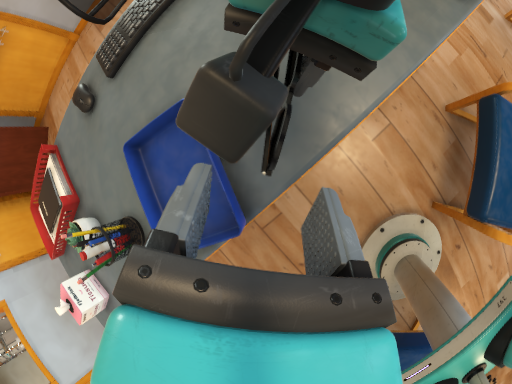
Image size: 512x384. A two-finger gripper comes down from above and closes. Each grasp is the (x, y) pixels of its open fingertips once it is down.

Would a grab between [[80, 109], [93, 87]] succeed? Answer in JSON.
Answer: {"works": true}

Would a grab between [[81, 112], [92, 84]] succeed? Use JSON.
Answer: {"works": true}

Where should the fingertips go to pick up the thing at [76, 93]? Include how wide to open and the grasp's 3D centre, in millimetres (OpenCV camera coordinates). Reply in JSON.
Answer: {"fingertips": [[85, 117], [92, 85]], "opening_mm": 88, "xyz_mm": [-438, -238, 414]}

